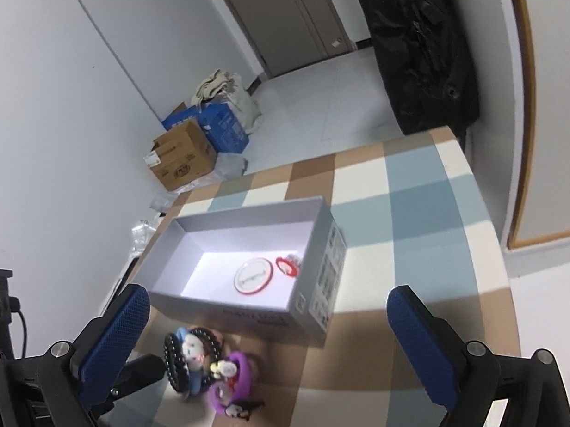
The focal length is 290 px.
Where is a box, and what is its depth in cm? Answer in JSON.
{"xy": [188, 270], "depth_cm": 31.7}
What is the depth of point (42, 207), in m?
0.807
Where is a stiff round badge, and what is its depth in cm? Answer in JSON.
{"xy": [255, 274], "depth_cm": 27.3}
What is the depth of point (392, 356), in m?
0.157
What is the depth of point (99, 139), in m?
1.066
